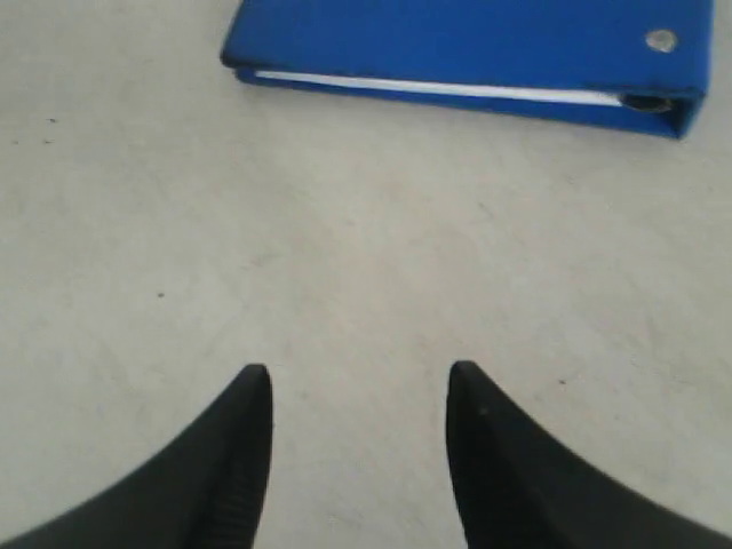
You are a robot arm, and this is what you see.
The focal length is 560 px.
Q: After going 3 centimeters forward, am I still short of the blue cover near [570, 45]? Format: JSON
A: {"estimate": true}
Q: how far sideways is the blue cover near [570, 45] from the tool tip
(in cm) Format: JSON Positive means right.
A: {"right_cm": 6}
